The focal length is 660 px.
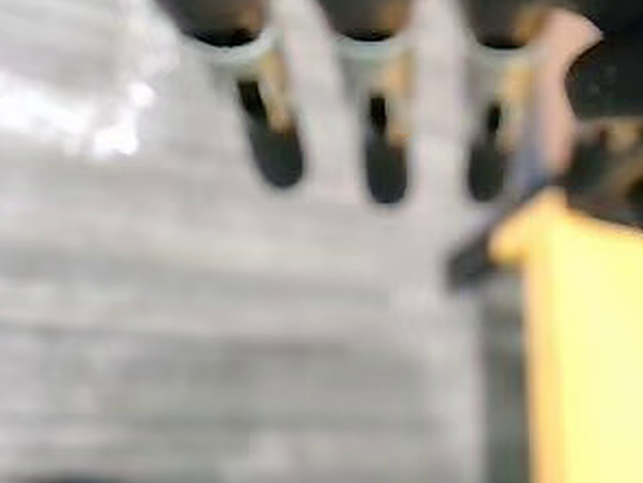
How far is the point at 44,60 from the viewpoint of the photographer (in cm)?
64.1

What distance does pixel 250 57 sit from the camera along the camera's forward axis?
0.437ft

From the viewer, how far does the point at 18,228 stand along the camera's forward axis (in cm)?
57.9

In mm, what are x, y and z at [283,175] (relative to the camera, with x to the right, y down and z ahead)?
(-9, -17, 187)

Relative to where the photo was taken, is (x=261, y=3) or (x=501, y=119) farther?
(x=501, y=119)

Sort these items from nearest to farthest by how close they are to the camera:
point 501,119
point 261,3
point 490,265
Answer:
point 261,3, point 501,119, point 490,265

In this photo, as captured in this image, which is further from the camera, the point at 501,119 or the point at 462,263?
the point at 462,263

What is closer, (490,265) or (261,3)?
(261,3)

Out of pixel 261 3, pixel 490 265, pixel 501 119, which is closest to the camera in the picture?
pixel 261 3

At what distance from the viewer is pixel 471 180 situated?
0.179 meters

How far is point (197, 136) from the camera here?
663 mm

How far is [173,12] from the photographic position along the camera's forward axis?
0.115m

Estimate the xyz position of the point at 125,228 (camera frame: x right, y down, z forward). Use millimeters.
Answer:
(-164, -9, 606)

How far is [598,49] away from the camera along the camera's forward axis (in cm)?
7.1

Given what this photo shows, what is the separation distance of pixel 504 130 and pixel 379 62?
37 millimetres

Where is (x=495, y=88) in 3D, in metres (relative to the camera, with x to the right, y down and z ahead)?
(0.038, -0.033, 0.146)

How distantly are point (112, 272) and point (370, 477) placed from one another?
286 mm

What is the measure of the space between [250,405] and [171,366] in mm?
74

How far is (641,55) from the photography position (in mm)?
62

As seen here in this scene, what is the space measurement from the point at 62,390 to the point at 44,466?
0.192 ft

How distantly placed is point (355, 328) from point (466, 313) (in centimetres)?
12.8

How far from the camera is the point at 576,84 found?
7.7cm

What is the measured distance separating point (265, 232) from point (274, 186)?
0.456 meters
